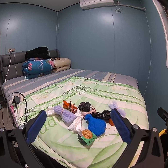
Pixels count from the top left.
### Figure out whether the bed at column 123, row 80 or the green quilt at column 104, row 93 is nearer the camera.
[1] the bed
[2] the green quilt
2

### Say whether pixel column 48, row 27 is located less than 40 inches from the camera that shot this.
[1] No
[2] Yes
1

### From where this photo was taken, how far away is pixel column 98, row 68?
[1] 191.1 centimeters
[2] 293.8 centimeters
1

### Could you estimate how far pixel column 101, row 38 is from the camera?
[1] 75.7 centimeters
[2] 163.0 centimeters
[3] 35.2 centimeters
2

